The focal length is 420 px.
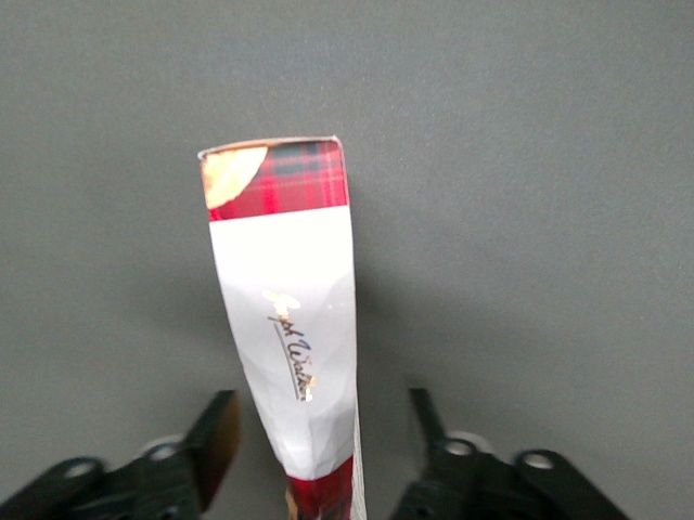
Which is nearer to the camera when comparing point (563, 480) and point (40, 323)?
point (563, 480)

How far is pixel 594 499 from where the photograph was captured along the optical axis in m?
0.089

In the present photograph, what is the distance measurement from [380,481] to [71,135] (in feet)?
0.747

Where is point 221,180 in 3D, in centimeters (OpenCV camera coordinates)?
(-3.2, -2.2, 10.6)

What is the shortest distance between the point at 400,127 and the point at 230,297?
4.73 inches

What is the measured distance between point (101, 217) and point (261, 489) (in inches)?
6.21

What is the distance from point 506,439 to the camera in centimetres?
20.8

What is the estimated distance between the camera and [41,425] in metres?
0.218

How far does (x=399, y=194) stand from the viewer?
0.197 metres

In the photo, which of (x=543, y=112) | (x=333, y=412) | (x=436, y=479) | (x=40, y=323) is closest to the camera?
(x=436, y=479)

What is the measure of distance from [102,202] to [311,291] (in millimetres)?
146

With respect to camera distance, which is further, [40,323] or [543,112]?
[40,323]

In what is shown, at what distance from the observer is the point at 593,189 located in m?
0.193

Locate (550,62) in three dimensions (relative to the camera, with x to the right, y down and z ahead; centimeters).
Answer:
(9.0, -9.2, 18.8)

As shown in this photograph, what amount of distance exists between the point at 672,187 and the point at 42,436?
333 mm

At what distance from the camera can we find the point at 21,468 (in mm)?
221

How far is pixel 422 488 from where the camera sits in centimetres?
8.8

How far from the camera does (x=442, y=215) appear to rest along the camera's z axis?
0.197 m

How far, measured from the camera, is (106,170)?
200 mm

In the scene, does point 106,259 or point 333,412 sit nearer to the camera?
point 333,412

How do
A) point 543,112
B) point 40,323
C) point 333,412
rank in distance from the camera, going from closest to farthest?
point 333,412 < point 543,112 < point 40,323

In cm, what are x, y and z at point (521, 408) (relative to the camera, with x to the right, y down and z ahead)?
(8.4, 7.1, 20.6)

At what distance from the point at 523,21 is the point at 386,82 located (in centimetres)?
6.6
